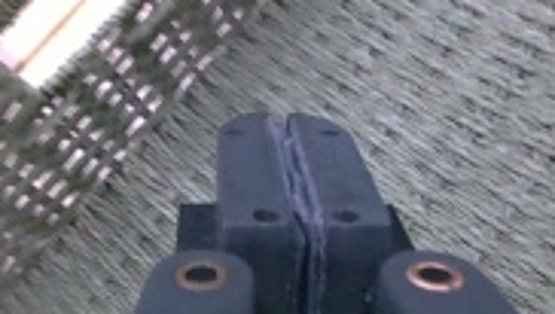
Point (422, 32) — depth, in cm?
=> 27 cm.
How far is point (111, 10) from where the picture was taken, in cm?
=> 24 cm.
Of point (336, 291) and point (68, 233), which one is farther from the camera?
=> Point (68, 233).
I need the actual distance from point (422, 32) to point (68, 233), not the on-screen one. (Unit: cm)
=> 17 cm.
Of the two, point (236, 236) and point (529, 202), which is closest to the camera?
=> Point (236, 236).
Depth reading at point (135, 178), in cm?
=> 28 cm.
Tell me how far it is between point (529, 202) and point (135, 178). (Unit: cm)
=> 15 cm.
